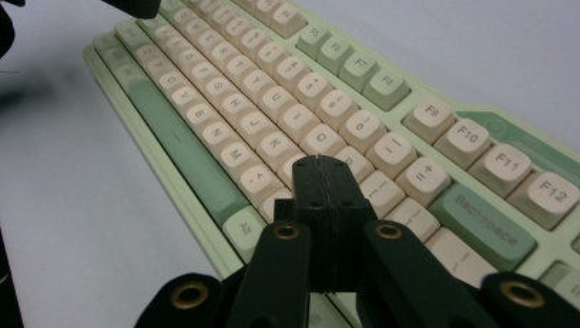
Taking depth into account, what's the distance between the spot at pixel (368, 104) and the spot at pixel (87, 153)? It comes to 7.4 inches.
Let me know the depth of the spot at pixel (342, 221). Depth: 2.9 inches.
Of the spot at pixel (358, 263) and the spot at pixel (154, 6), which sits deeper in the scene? The spot at pixel (154, 6) is further away.
